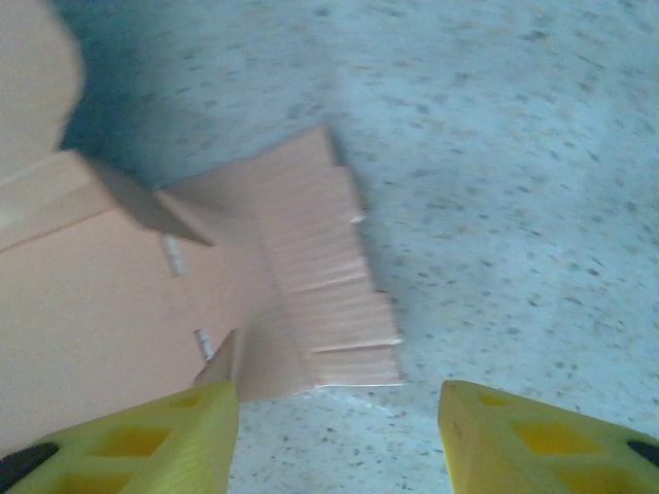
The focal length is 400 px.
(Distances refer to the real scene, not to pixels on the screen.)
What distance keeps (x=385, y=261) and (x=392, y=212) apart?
19mm

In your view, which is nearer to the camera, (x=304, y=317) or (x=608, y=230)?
(x=608, y=230)

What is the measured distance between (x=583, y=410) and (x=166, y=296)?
174 millimetres

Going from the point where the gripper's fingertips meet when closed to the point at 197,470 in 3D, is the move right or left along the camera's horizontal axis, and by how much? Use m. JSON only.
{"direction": "left", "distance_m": 0.025}

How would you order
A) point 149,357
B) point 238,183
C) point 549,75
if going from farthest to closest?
point 149,357 → point 238,183 → point 549,75

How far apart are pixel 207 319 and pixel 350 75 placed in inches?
4.56

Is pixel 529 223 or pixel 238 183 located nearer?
pixel 529 223

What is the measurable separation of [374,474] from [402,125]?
0.471ft

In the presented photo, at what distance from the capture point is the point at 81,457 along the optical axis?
6.1 cm

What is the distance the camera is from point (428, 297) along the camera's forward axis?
154 mm

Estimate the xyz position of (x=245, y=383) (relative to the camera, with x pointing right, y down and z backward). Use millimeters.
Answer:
(-38, 58, -177)

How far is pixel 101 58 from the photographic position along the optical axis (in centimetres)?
16.7

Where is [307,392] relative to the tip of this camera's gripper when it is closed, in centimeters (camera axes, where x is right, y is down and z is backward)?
(-1.1, 2.6, -7.8)

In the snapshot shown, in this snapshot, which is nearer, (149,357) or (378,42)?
(378,42)

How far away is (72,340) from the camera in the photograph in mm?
194

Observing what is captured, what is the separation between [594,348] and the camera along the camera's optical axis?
14.4 centimetres

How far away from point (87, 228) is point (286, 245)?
3.76 inches

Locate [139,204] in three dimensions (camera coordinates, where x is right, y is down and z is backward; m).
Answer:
(-0.069, -0.017, -0.145)

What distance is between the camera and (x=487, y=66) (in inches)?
5.39

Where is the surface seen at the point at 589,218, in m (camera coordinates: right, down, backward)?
(0.089, -0.011, -0.138)

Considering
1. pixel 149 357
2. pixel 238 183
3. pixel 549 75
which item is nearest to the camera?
pixel 549 75

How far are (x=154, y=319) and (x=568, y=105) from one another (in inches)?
7.27

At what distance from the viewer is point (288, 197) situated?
0.159 m

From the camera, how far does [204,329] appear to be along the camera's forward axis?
0.177 meters

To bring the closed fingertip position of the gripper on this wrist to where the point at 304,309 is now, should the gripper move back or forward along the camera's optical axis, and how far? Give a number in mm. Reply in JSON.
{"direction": "forward", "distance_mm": 73}

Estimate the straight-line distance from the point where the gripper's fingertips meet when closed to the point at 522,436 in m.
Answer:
0.040

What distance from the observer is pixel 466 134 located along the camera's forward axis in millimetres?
142
